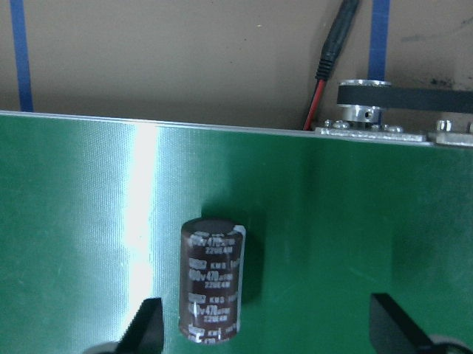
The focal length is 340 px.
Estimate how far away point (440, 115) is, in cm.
20.9
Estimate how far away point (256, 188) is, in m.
0.17
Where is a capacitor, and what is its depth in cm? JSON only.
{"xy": [212, 279], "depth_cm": 15.3}
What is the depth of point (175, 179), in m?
0.17
